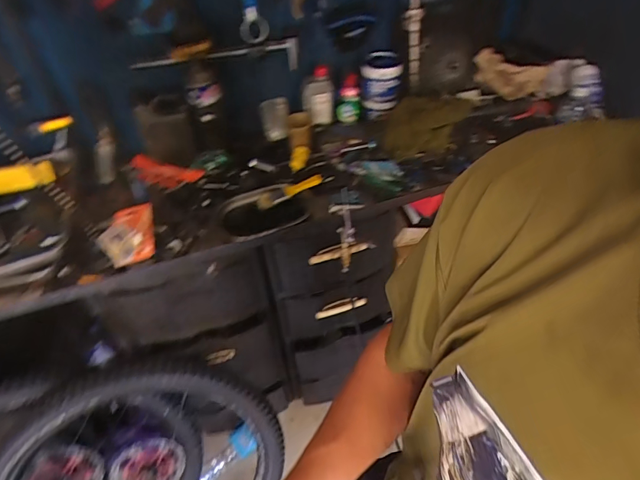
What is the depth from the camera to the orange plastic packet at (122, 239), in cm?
82.4
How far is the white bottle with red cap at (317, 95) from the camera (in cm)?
109.8
